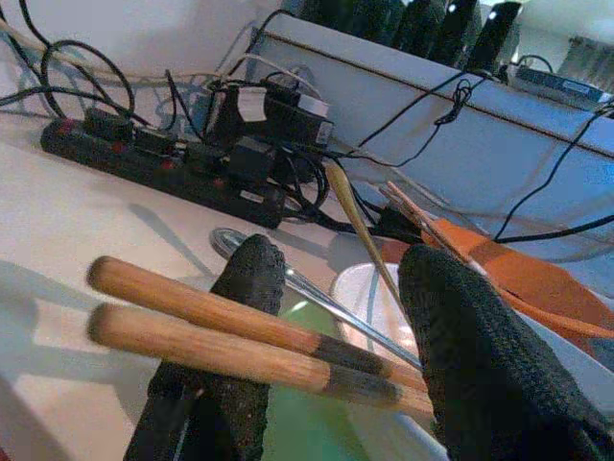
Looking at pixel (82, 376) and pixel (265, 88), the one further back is pixel (265, 88).
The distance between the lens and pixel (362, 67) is 24 inches.
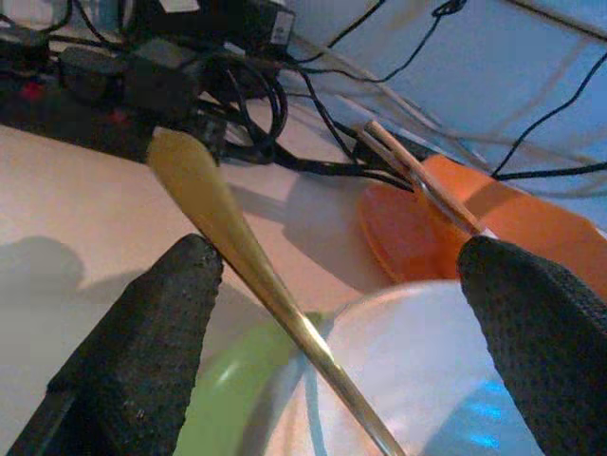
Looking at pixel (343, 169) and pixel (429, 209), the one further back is pixel (343, 169).
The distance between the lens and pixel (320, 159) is 15 inches.
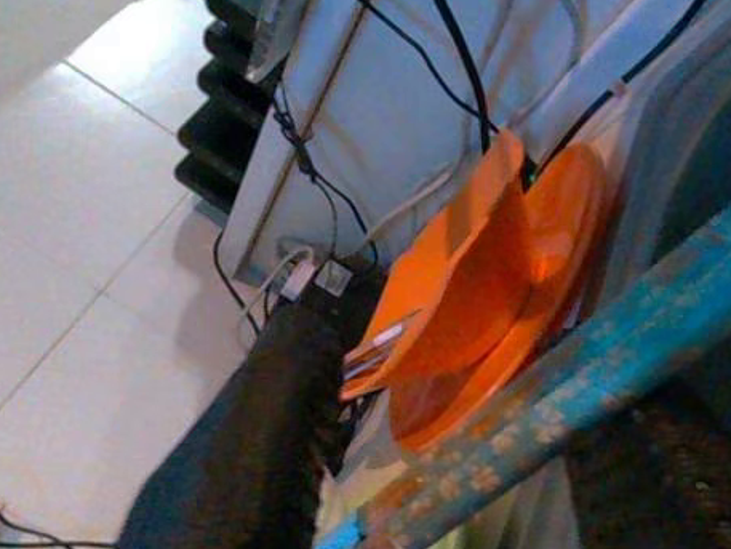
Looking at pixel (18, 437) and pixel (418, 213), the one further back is pixel (18, 437).
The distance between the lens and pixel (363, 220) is 28 inches.
